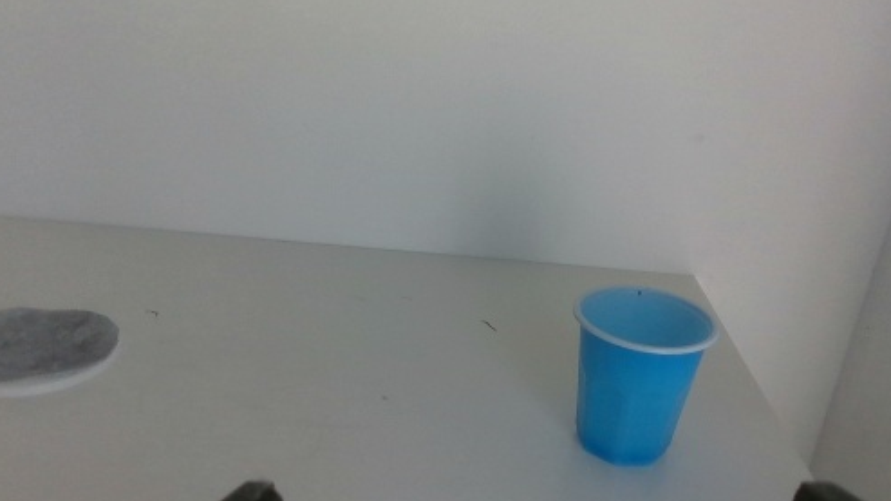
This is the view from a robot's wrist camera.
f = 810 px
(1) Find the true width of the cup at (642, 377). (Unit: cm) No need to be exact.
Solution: That'd be about 6 cm.
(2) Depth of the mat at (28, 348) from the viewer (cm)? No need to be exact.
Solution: The mat at (28, 348) sits about 46 cm away.
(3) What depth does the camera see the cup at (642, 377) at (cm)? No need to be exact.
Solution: Around 38 cm.
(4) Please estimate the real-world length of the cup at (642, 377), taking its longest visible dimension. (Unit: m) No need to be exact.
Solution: It measures roughly 0.09 m.
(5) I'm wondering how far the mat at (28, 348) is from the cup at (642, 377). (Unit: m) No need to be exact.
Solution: Roughly 0.34 m.
